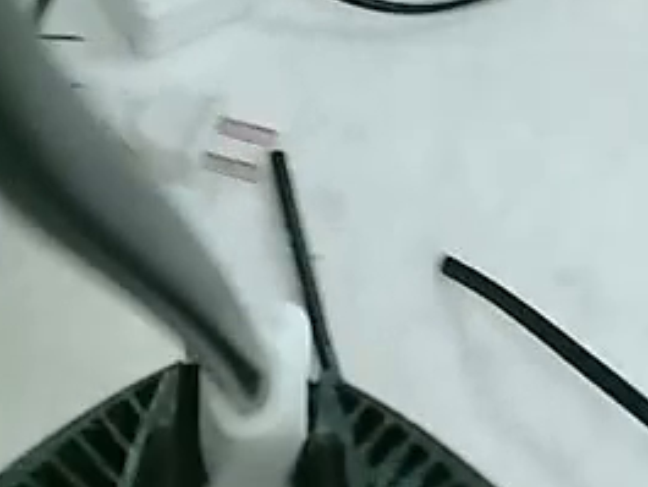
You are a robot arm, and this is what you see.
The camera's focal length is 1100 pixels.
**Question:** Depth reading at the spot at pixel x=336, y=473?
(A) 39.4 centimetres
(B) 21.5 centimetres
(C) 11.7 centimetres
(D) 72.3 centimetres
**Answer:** C

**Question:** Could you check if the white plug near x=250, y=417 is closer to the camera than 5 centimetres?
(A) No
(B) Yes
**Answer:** A

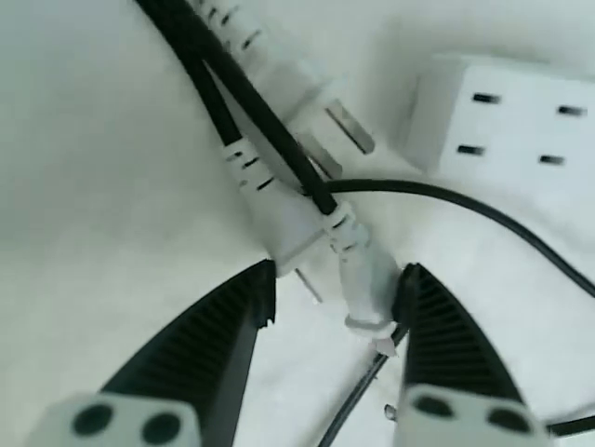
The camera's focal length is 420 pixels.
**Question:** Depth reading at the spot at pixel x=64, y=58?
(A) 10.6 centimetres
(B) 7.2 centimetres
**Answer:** A

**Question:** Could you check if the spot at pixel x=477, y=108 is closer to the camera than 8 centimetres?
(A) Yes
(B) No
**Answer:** B

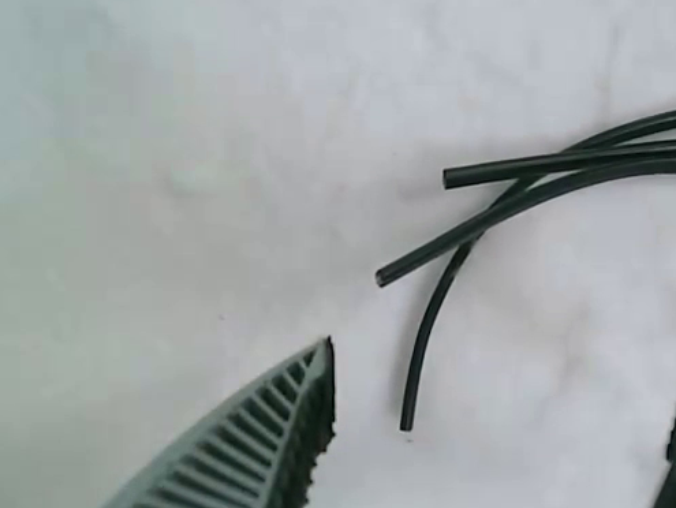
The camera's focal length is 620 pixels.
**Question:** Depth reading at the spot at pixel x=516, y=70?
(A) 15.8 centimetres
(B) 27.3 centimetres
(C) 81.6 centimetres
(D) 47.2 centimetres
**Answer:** A

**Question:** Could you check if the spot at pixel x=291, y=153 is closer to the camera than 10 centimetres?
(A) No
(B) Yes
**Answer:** A

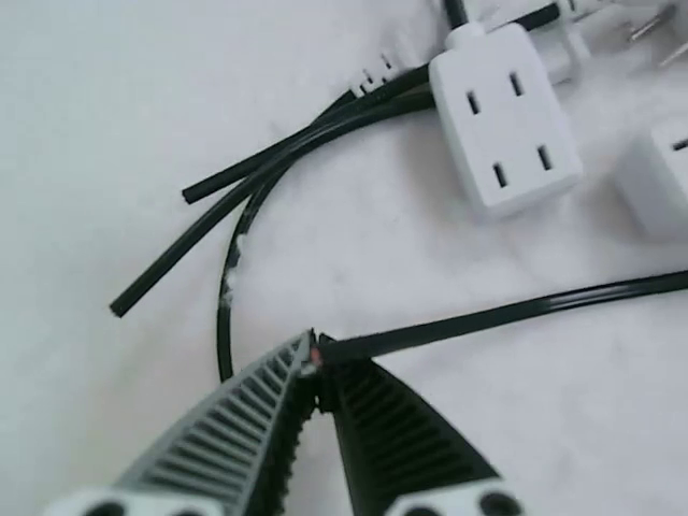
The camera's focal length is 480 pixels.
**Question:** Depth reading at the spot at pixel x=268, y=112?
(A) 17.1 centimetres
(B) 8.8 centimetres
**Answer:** A

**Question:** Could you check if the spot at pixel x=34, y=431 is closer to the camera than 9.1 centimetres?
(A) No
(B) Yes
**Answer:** A

